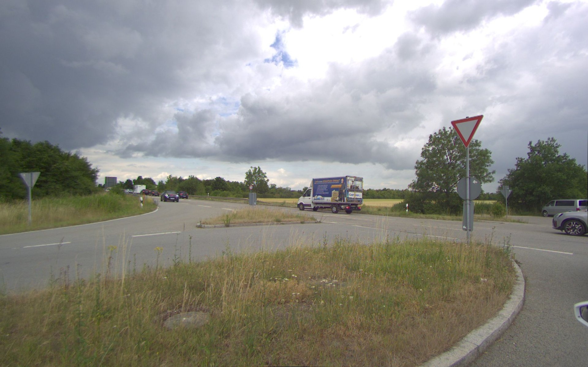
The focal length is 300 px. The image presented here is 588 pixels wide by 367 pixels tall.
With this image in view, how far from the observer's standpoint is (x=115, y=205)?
2043cm

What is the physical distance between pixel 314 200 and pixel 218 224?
16682 mm

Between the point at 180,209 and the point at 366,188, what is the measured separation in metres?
14.9

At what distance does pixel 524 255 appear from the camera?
716 centimetres

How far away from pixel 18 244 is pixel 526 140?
48.1 metres

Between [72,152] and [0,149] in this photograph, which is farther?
[72,152]

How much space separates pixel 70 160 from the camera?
35127 mm

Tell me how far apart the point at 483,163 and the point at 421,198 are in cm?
674

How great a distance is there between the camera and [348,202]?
25.5m

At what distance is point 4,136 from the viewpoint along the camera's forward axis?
24333 millimetres

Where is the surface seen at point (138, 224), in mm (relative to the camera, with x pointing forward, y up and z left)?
(12031, -1511, 6288)

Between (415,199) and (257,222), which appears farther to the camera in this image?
(415,199)

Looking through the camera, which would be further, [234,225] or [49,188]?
[49,188]

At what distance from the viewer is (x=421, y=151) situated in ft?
100

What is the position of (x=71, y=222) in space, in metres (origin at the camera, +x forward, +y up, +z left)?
(13.34, -1.58, 9.96)

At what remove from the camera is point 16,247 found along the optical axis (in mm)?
7346

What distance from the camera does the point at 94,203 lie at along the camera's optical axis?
1883 cm

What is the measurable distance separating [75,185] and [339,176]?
27.6 meters

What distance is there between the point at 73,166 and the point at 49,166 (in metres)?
5.22

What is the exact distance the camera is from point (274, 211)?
15.8 meters

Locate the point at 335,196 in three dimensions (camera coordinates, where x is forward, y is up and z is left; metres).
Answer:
(25.99, -0.91, -3.36)

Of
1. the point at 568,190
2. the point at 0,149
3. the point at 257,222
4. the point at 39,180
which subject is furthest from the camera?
the point at 568,190

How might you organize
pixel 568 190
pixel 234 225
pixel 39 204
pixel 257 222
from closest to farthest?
pixel 234 225 → pixel 257 222 → pixel 39 204 → pixel 568 190
